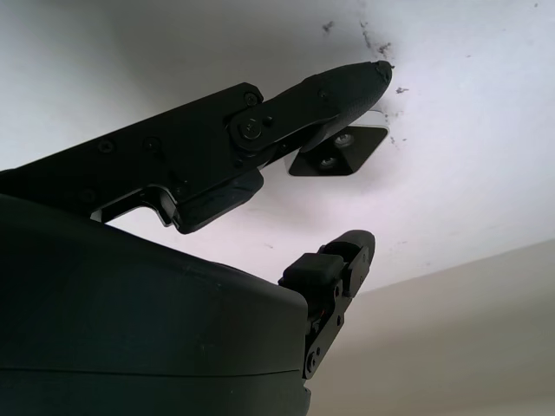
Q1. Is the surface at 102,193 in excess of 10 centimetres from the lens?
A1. No

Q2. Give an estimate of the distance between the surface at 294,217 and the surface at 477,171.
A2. ~14.4 centimetres

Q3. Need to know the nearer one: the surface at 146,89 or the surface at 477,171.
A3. The surface at 146,89

